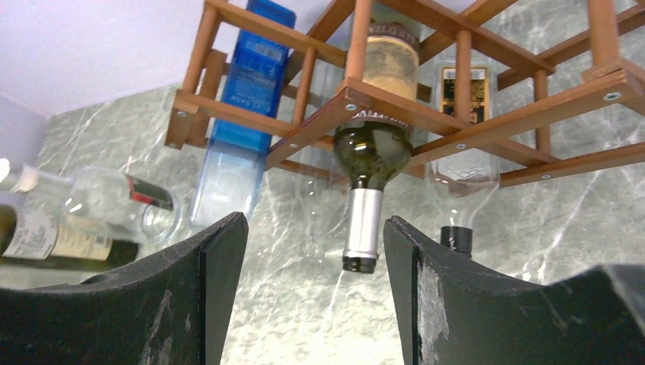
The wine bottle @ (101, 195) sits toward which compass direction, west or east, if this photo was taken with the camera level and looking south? east
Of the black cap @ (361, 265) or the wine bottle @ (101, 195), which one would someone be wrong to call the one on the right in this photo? the wine bottle
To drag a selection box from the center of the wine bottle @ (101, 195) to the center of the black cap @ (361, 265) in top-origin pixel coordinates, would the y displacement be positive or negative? positive
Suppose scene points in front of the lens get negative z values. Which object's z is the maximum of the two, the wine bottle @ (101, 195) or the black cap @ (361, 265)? the black cap
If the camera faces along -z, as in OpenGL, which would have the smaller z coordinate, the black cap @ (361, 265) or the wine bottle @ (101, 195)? the wine bottle
